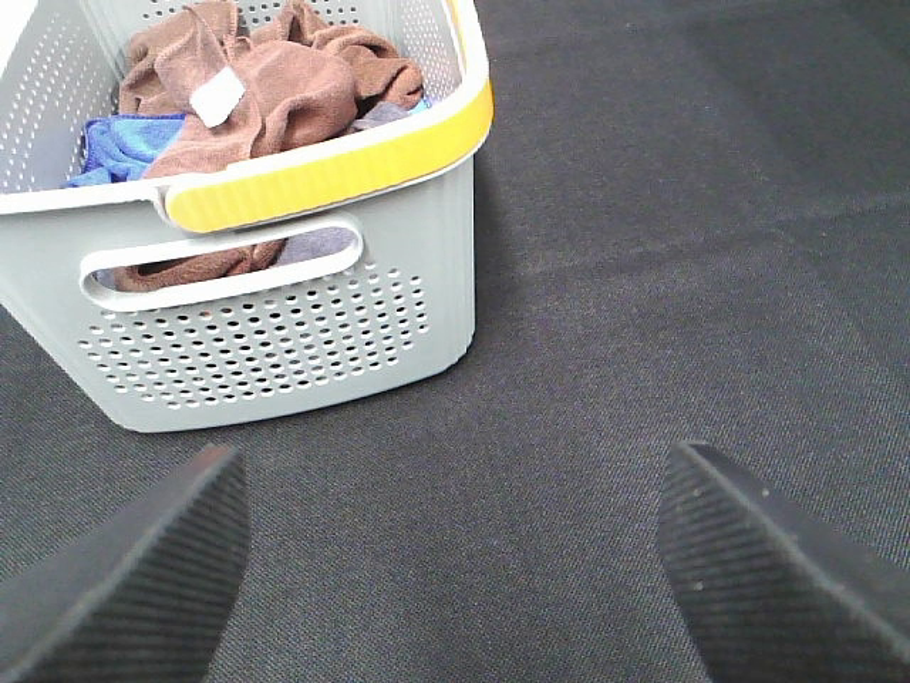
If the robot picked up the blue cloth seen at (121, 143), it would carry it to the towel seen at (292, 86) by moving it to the right in the frame.
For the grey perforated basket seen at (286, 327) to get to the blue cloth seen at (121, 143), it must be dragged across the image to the left.
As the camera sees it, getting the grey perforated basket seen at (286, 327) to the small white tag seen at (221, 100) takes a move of 6.0 centimeters to the left, 14.0 centimeters up and 8.2 centimeters forward.
